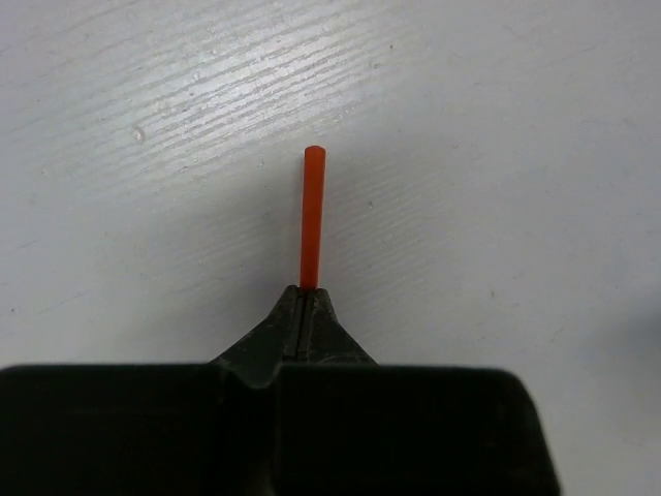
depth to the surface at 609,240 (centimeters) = 18
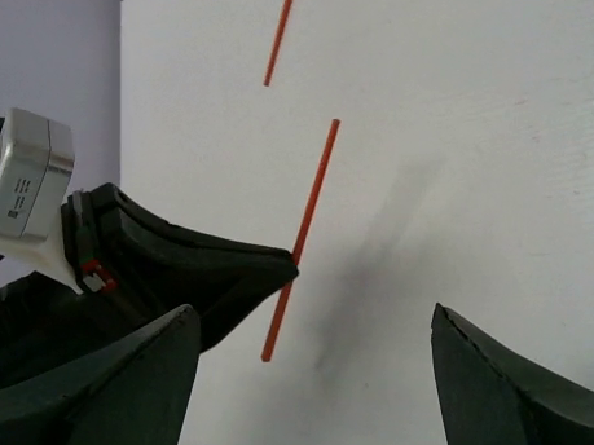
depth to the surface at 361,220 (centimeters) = 36
